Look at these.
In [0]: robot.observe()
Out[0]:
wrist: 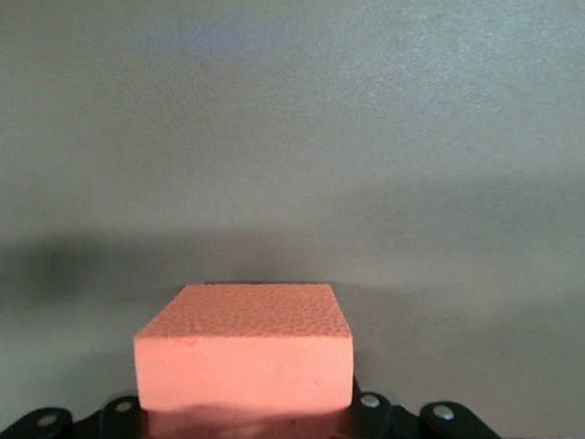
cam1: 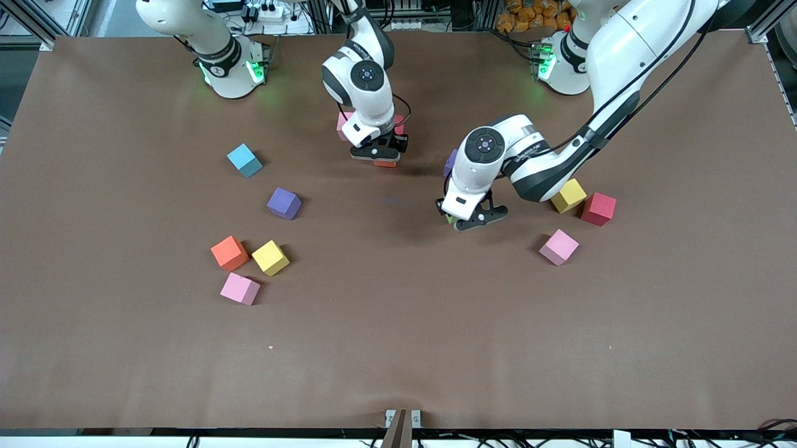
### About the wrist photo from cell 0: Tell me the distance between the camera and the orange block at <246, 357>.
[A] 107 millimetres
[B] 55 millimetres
[A]

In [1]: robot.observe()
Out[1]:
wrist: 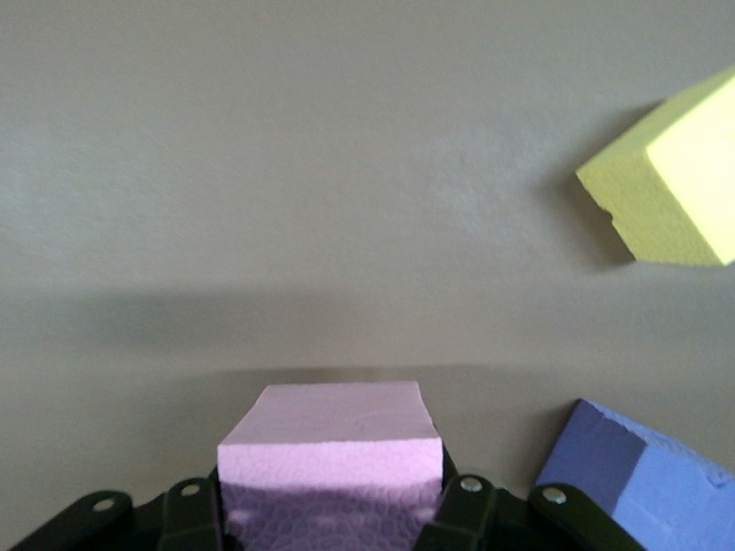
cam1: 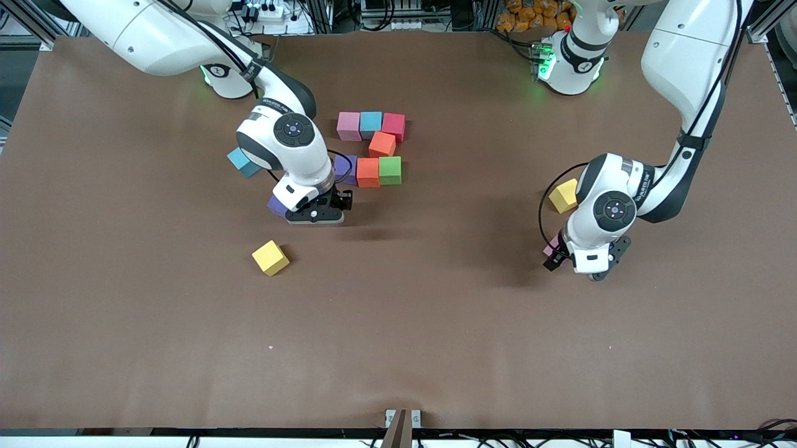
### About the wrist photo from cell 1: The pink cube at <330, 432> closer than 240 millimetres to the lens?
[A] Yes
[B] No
[A]

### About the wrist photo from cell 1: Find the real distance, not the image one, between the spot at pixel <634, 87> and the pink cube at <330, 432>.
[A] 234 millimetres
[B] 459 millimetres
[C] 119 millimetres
[A]

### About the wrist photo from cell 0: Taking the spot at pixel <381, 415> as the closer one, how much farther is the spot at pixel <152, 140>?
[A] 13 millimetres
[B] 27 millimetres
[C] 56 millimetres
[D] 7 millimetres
[C]

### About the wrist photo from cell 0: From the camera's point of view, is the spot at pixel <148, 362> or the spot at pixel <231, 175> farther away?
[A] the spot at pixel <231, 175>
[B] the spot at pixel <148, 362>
[A]

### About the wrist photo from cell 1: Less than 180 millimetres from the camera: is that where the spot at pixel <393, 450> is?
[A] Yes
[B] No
[A]

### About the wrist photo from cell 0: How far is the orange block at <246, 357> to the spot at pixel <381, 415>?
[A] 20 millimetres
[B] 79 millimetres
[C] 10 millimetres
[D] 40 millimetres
[D]

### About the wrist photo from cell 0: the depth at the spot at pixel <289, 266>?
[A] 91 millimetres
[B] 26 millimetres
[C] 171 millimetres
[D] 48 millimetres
[C]

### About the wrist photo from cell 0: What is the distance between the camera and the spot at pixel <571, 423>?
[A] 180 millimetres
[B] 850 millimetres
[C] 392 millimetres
[A]

